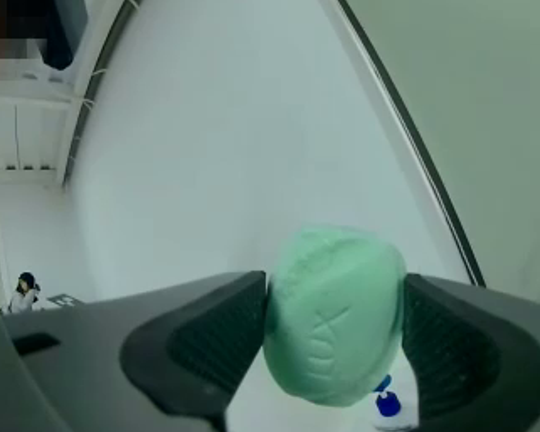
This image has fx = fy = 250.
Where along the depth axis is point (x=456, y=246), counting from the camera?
around 50.3 centimeters
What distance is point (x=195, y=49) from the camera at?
around 77.6 centimeters
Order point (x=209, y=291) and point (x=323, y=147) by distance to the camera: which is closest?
point (x=209, y=291)
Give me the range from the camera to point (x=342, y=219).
around 48.3 centimeters
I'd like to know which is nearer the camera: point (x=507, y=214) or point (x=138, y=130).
point (x=507, y=214)
